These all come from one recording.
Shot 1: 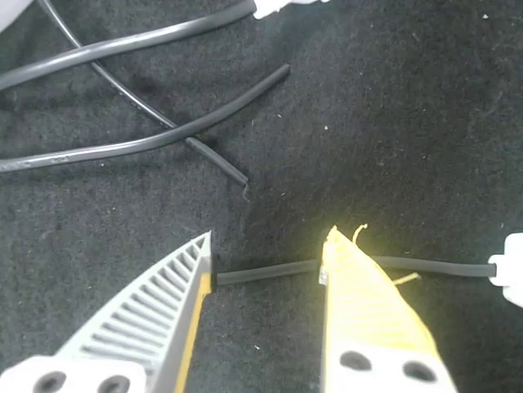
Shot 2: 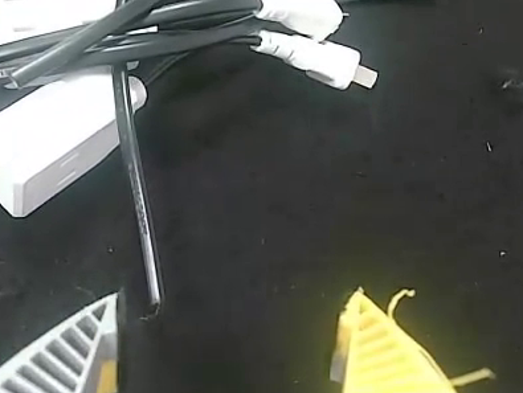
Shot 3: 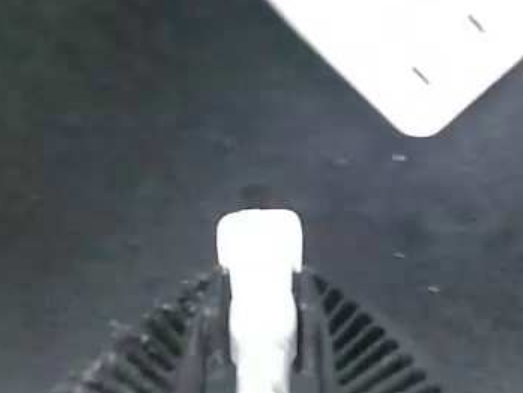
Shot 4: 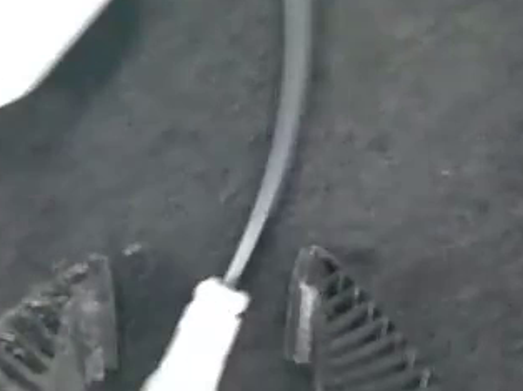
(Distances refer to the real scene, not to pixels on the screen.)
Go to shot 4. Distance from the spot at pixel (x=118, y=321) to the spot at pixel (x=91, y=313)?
0.012 metres

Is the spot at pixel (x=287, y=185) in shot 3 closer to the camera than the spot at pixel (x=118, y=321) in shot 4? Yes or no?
No

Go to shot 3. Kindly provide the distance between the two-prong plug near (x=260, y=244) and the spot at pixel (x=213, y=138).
0.028 metres

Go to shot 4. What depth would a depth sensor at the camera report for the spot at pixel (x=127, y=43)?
0.113 metres

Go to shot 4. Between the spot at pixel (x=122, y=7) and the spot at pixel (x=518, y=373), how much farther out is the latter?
0.023 metres

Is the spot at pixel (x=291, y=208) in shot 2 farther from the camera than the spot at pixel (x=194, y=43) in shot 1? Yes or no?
Yes

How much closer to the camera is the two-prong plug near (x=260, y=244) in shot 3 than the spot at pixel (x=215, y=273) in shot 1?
0.021 metres

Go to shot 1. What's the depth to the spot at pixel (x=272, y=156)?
0.151 metres

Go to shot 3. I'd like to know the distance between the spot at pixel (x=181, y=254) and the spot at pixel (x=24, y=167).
0.038 metres

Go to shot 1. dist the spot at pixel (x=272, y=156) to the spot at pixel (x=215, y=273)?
0.052 metres

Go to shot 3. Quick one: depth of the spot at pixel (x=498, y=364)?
0.160 metres

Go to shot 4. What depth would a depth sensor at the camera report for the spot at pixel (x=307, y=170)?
0.122 metres

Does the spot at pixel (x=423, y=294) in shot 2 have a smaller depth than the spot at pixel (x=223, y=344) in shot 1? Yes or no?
No

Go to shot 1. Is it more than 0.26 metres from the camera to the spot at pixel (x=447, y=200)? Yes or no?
No

